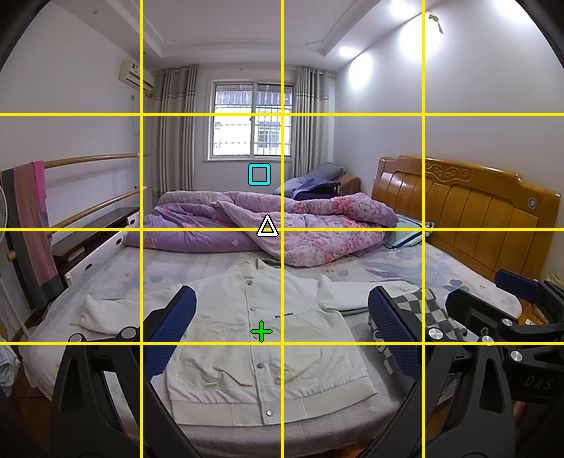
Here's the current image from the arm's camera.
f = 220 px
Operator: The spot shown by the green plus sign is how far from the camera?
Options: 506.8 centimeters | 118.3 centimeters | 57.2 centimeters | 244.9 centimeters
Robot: 57.2 centimeters
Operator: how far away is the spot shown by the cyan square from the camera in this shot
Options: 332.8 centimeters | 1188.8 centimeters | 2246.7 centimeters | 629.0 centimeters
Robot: 332.8 centimeters
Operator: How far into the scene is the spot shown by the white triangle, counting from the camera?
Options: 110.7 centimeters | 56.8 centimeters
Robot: 110.7 centimeters
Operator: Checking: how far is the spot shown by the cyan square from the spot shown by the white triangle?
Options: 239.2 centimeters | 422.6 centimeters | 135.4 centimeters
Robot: 239.2 centimeters
